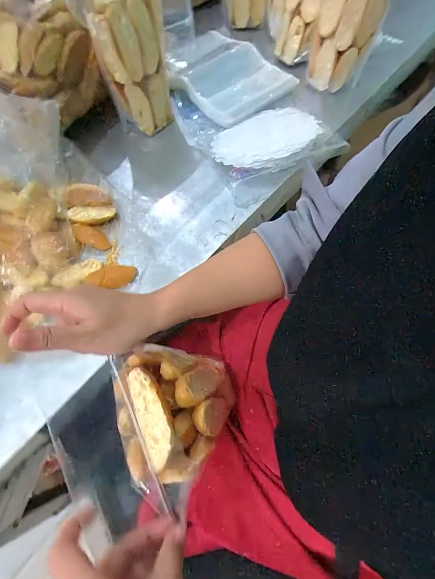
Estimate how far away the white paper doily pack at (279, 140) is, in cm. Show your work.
Edges: (214, 160), (322, 124)
Physical size ≈ 21.8 cm
Size in pixels = √((322 - 214)² + (160 - 124)²) = 114 px
Focal length ≈ 280 px
Depth = focal length · physical size / size in pixels = 280 · 21.8 / 114 = 53.5 cm
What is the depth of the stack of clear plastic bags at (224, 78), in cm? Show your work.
Edges: (166, 53), (299, 82)
Physical size ≈ 30.8 cm
Size in pixels = √((299 - 166)² + (82 - 53)²) = 136 px
Depth = focal length · physical size / size in pixels = 280 · 30.8 / 136 = 63.4 cm
